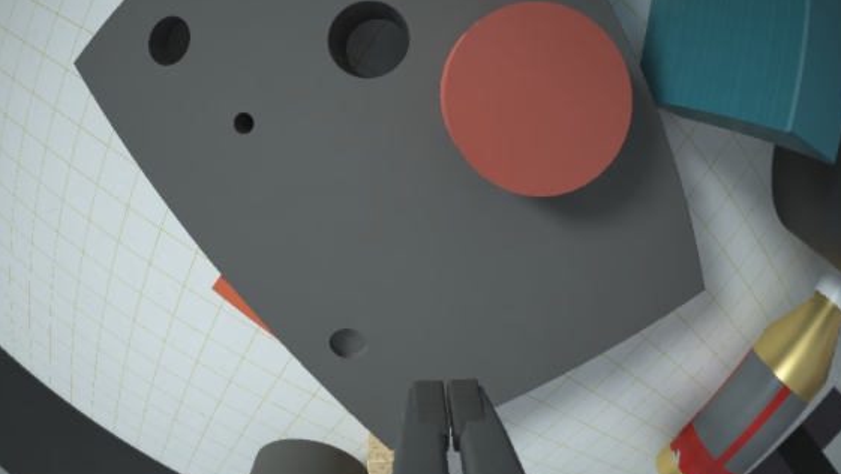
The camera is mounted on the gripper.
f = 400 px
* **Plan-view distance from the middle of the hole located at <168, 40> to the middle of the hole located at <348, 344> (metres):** 0.116 m
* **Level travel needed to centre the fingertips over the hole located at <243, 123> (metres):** 0.083 m
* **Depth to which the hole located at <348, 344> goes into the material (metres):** 0.004 m
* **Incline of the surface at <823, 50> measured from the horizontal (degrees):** 0°
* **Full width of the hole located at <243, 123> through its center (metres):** 0.007 m
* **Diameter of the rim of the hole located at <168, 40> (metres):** 0.016 m
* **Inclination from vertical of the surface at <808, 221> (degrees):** 5°
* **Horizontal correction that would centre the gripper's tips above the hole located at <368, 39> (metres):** 0.085 m
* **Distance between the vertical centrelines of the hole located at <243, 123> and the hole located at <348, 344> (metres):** 0.080 m
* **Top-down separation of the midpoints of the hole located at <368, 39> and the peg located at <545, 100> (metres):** 0.047 m
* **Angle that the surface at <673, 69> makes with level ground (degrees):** 90°
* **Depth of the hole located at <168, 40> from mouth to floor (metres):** 0.012 m
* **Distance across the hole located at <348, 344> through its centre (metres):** 0.013 m
